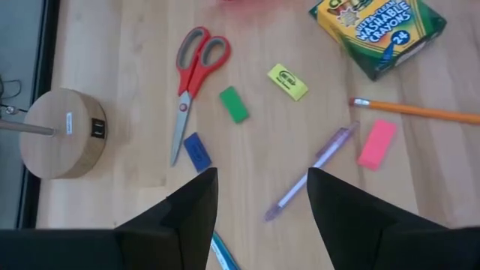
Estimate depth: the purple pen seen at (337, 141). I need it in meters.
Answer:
Maybe 0.252 meters.
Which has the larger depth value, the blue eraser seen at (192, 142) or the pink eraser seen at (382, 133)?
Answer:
The blue eraser is the more distant one.
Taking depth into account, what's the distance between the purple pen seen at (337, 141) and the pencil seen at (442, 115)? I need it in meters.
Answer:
Straight line: 0.097 meters.
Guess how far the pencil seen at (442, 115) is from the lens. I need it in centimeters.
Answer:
I'd estimate 22.7 centimeters.
